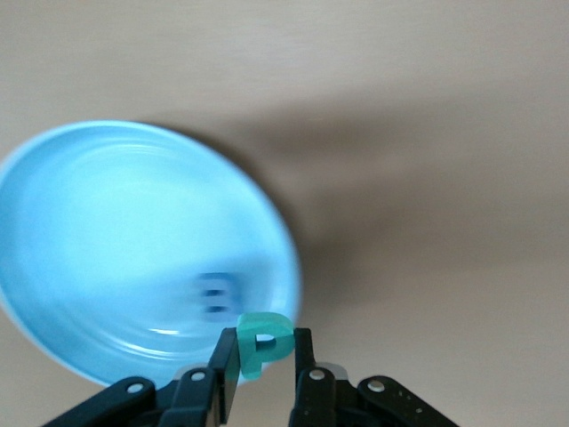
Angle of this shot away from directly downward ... 21°
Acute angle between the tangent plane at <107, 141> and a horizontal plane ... 39°
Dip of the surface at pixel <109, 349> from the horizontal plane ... 32°
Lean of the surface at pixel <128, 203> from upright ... 89°
